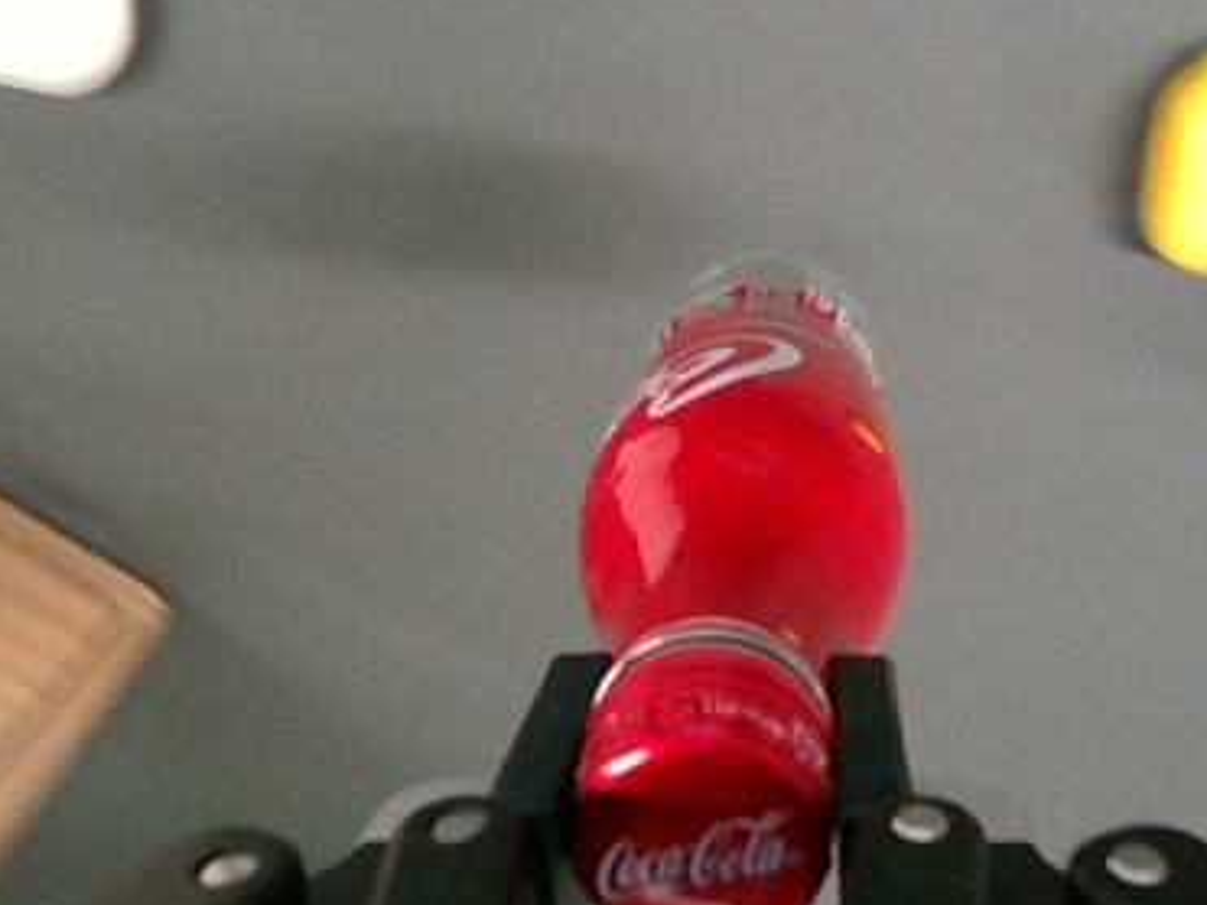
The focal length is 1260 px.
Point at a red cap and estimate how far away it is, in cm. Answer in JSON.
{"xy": [707, 753], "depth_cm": 11.8}
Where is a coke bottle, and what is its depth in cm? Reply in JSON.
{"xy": [743, 509], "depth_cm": 16.7}
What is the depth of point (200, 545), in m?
0.588
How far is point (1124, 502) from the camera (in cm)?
55.9
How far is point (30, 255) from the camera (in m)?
0.528
